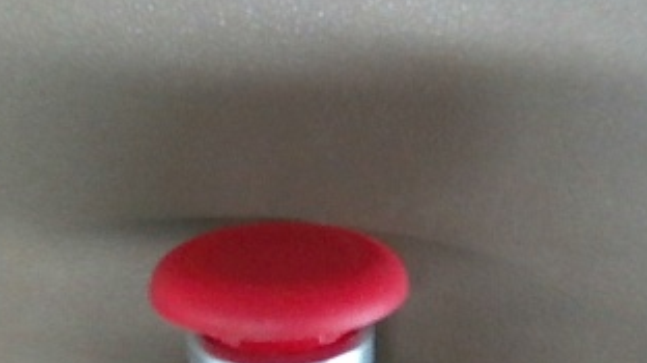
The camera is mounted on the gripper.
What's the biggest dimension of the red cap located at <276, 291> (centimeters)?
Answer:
Approximately 3.8cm.
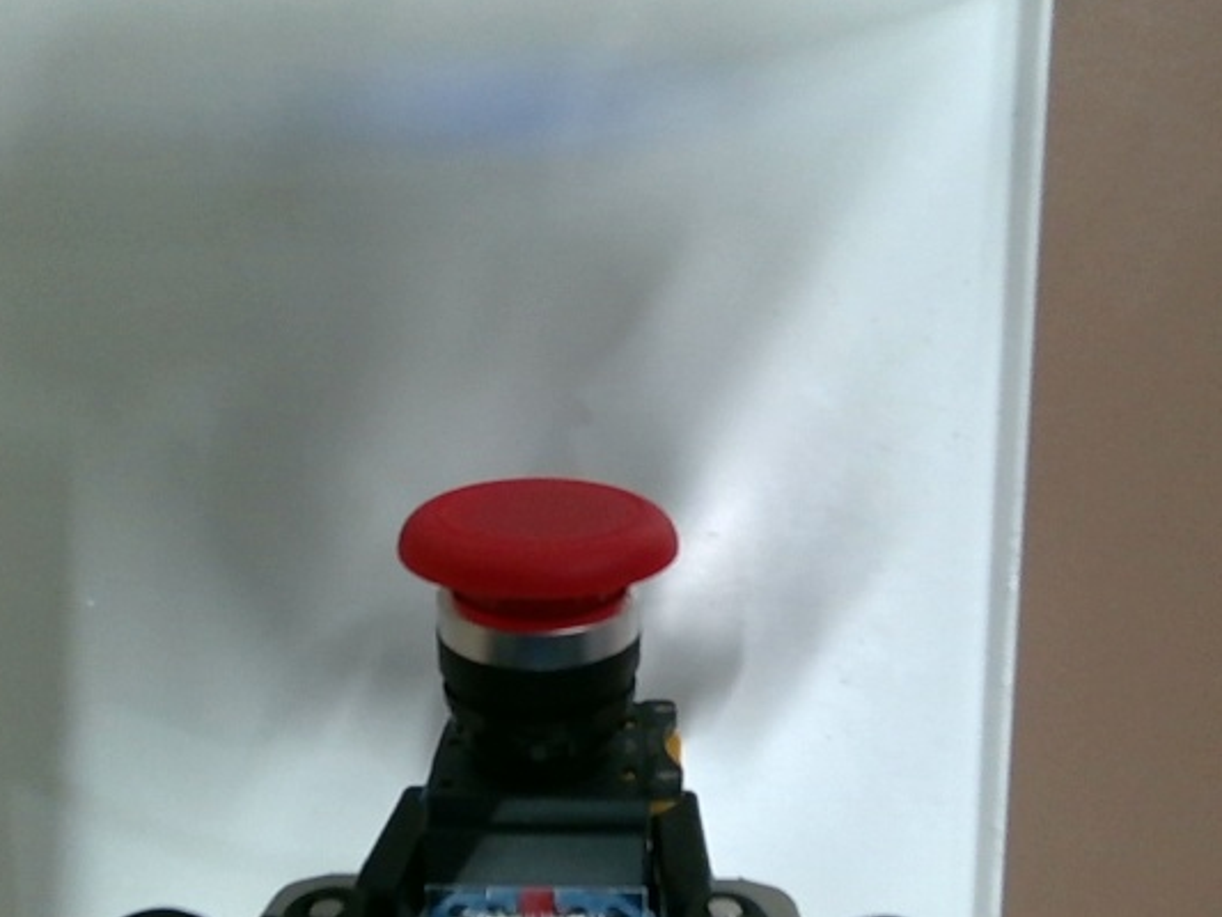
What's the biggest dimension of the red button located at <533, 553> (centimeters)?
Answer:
Approximately 4.1cm.
